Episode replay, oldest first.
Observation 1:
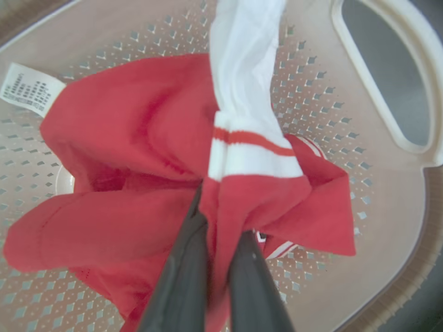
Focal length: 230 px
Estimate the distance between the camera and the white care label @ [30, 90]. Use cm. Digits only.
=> 14.0
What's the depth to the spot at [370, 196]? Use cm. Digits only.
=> 15.4
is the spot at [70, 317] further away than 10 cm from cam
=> yes
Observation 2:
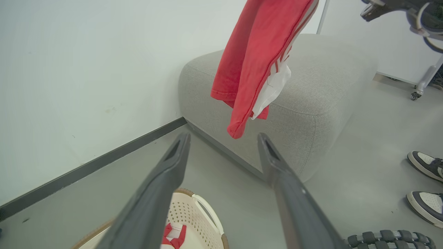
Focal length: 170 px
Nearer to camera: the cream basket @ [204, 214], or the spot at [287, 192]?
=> spot at [287, 192]
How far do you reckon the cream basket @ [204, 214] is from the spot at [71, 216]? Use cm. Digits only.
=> 41.1
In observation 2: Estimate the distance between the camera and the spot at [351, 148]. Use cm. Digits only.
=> 75.3
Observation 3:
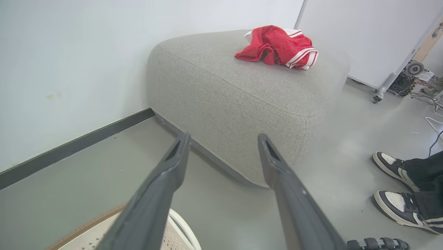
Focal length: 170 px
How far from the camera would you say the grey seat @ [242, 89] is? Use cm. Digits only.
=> 37.7
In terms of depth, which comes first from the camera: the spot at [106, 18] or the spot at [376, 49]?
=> spot at [106, 18]
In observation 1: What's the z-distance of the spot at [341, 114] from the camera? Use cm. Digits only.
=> 15.3
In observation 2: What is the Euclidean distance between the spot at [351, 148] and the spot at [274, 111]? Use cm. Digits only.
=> 59.6
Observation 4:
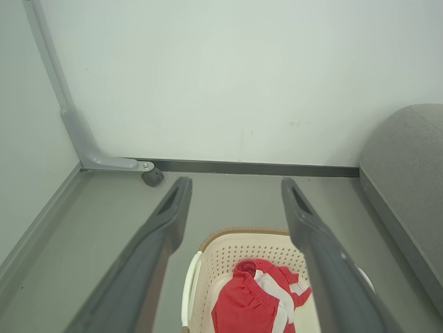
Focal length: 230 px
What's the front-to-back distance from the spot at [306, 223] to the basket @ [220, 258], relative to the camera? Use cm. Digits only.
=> 36.4
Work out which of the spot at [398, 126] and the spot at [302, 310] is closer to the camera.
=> spot at [302, 310]
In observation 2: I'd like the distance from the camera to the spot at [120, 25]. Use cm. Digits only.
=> 45.6
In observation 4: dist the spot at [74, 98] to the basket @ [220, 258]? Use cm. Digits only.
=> 54.6
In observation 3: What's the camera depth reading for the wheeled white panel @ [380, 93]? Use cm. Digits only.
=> 133.8
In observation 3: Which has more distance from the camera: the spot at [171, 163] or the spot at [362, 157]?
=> spot at [362, 157]
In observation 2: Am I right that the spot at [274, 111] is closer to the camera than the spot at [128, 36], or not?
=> yes
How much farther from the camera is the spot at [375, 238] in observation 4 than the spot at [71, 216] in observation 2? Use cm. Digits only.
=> 12.4
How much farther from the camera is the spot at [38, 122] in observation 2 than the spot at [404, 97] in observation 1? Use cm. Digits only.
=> 13.0
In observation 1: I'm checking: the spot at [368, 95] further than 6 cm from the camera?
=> yes
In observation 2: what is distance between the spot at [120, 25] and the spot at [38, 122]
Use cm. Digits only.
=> 34.4
